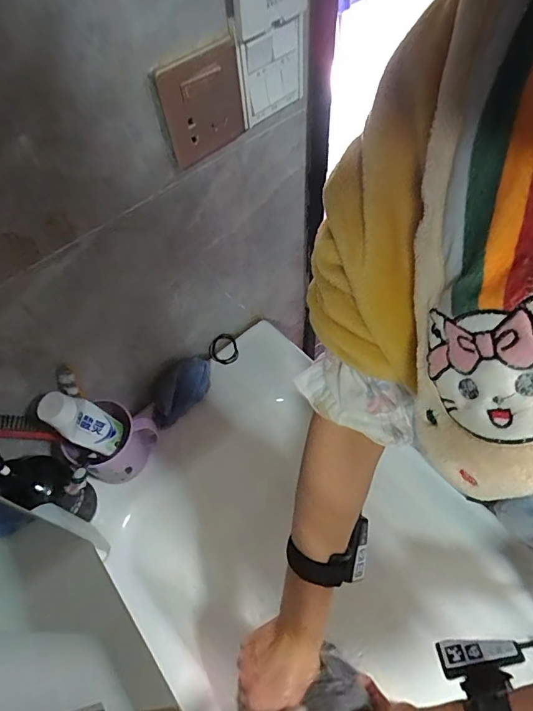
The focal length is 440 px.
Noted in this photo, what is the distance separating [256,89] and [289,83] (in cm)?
4.7

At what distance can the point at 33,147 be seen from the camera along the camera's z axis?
350 mm

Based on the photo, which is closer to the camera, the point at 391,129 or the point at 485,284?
the point at 485,284

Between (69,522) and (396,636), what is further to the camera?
(396,636)

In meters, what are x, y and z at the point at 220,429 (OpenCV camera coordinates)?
(-0.066, 0.105, 0.629)

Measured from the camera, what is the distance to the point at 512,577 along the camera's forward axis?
20.03 inches

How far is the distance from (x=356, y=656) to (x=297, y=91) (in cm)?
70.9

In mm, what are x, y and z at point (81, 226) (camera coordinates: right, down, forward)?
(-170, -118, 404)

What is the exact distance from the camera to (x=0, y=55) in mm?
271

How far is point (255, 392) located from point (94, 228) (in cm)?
32.8

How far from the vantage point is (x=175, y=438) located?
61.2 cm

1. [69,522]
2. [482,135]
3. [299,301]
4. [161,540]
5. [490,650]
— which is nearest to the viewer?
[482,135]

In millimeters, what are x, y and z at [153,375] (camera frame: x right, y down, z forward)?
(-158, 27, 617)

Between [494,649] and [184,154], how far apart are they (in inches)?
21.08

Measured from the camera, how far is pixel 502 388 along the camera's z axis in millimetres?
198

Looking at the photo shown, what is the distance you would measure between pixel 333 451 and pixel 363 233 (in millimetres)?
213

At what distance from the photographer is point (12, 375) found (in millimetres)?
460

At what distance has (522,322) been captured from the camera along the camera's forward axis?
184 millimetres

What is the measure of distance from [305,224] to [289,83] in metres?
0.210

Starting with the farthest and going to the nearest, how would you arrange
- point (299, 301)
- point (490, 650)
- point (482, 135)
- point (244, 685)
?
point (299, 301) → point (244, 685) → point (490, 650) → point (482, 135)

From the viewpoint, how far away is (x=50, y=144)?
0.356m

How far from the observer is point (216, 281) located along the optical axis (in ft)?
1.949

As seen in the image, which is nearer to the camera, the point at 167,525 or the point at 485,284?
the point at 485,284
